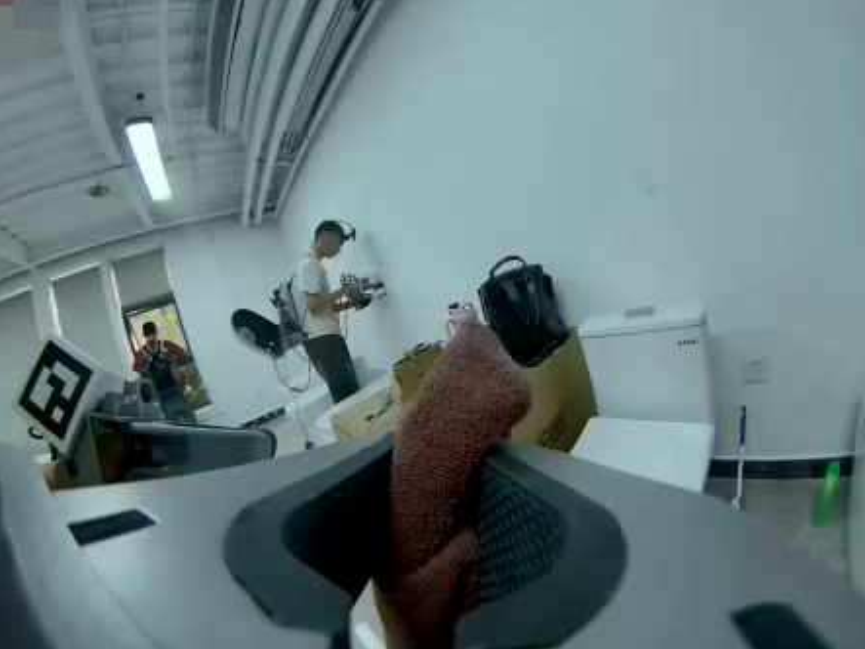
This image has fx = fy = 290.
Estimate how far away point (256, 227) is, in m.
3.543
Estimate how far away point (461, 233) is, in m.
1.386
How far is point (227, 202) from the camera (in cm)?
307.9
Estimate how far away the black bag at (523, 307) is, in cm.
99.5
